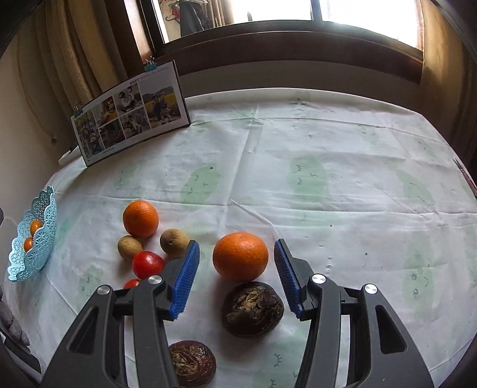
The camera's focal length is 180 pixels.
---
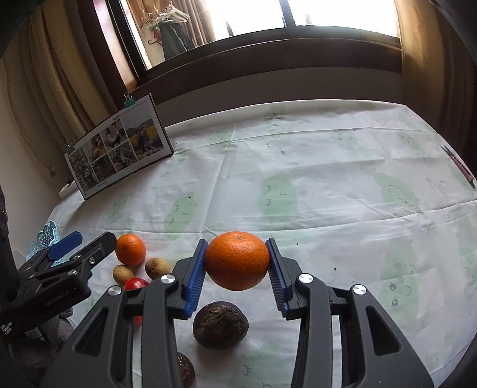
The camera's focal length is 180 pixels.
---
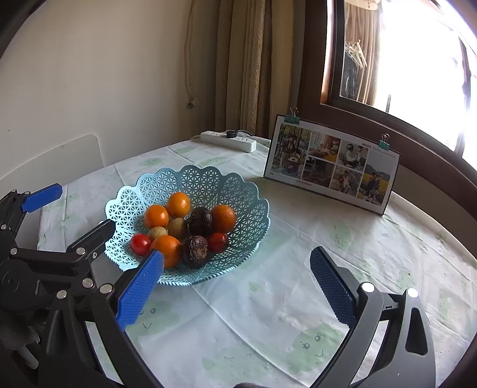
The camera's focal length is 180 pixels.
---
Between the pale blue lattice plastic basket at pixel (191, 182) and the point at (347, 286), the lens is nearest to the point at (347, 286).
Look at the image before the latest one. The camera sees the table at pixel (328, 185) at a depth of 194 mm.
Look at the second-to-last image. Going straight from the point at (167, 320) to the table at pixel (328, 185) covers 201 mm.
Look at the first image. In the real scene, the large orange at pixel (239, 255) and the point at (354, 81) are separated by 706 mm, point to point.
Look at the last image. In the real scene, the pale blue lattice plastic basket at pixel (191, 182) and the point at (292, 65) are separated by 734 mm, point to point.
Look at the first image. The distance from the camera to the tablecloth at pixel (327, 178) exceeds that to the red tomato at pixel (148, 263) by 52 mm.
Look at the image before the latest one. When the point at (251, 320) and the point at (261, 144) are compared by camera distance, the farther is the point at (261, 144).
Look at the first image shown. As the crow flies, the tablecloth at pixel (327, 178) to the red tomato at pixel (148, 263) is 196 mm.
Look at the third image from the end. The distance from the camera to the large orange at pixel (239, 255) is 113 mm.
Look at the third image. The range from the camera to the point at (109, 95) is 518 mm.
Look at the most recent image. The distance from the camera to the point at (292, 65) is 641 mm.
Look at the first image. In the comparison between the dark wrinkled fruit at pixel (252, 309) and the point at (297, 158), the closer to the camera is the dark wrinkled fruit at pixel (252, 309).
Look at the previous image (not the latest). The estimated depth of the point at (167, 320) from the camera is 53 mm.
